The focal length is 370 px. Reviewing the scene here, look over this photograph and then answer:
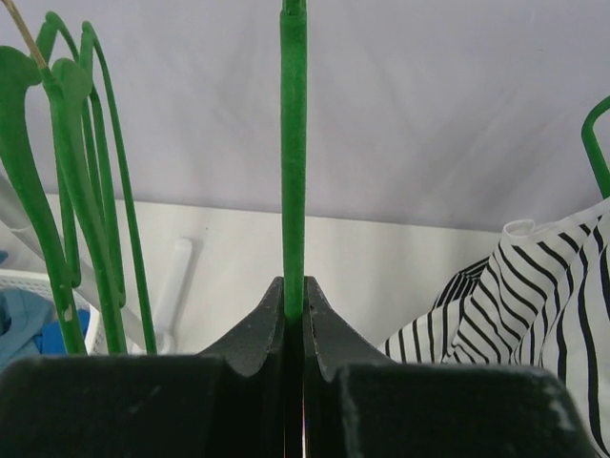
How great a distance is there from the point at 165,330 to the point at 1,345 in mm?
208

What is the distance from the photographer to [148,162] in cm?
62.7

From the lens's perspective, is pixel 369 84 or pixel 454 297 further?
pixel 454 297

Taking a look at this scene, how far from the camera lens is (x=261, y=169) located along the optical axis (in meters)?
0.621

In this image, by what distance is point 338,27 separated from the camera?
41.4cm

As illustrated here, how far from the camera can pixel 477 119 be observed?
50.5 centimetres

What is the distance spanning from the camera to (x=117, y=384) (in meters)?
0.032

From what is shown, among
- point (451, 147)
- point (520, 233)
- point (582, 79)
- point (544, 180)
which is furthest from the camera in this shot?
point (544, 180)

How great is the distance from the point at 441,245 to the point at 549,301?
13.67 inches

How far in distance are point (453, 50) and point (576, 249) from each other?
255 mm

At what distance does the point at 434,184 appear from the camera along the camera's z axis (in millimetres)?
618

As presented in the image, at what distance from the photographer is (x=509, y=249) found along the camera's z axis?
0.368 metres

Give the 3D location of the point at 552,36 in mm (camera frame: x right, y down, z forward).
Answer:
(272, -215, 406)

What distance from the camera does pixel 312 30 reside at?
418 mm

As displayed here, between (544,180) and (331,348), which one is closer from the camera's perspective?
(331,348)

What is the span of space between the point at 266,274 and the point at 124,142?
31.3 centimetres

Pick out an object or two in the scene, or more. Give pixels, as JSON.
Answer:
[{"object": "hanger", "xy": [294, 143]}]

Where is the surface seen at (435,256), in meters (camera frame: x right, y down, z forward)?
(0.234, 0.043, 0.671)
